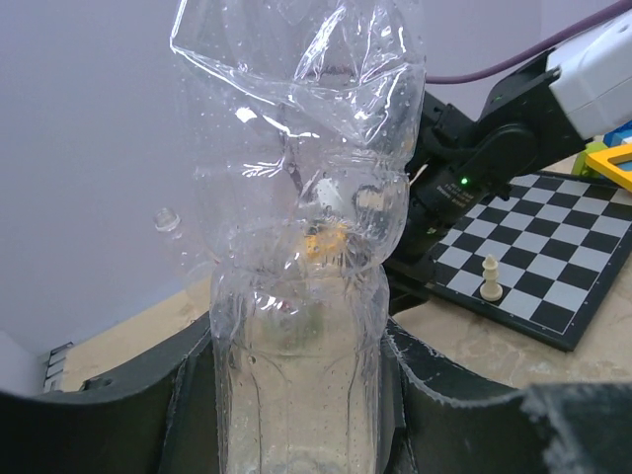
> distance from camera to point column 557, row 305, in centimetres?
43.4
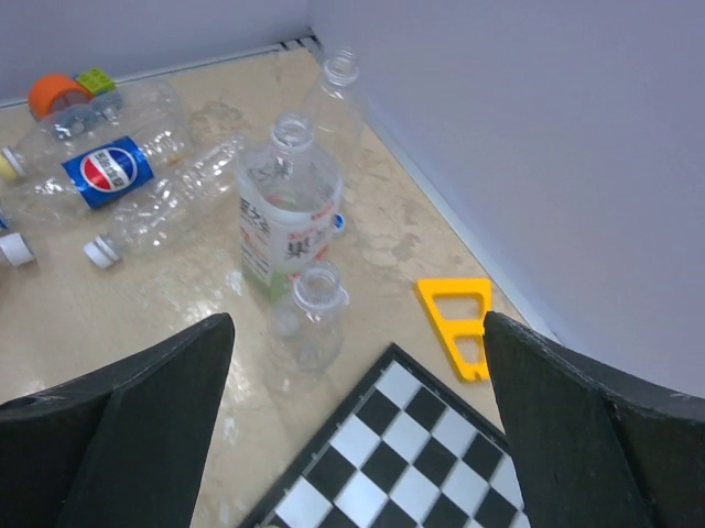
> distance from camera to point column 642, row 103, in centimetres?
36.3
